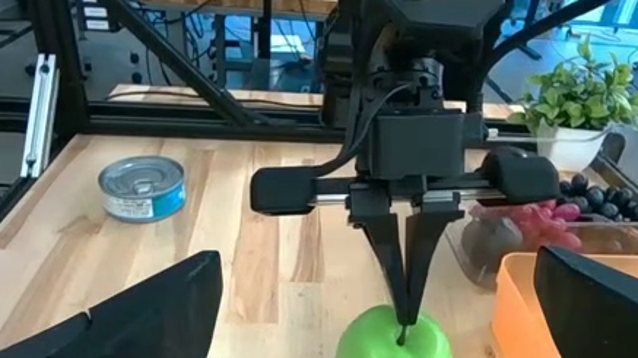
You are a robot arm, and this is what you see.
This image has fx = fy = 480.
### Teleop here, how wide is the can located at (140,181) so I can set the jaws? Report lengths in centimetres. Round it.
8 centimetres

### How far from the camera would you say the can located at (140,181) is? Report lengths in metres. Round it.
0.49 metres

